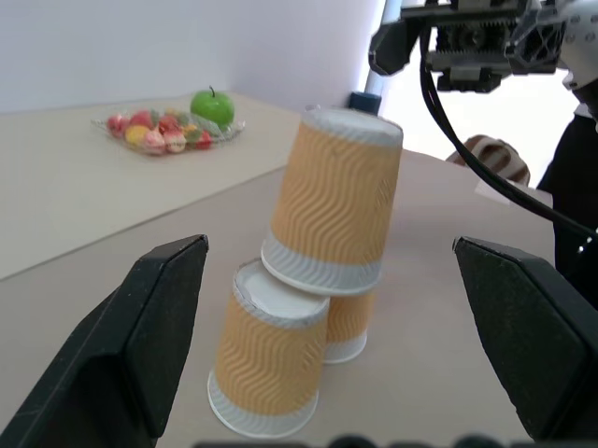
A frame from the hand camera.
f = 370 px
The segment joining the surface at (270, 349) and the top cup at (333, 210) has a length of 2.9 inches.
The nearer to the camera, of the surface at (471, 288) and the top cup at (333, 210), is the surface at (471, 288).
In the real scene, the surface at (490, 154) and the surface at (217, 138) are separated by 43.3 inches, point to point.
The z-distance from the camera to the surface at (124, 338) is 2.3 inches.
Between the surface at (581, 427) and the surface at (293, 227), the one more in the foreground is the surface at (581, 427).
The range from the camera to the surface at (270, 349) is 7.0 inches.
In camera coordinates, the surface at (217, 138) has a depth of 23.9 inches.
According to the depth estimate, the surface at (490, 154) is 52.1 inches from the camera.
